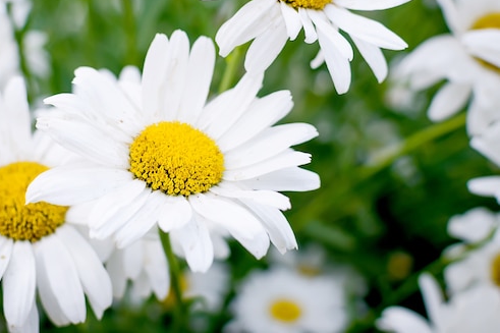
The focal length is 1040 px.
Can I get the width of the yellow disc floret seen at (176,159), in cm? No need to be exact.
around 2cm
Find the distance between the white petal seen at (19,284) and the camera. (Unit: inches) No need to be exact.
around 8in
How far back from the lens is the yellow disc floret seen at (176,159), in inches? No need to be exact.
around 8in
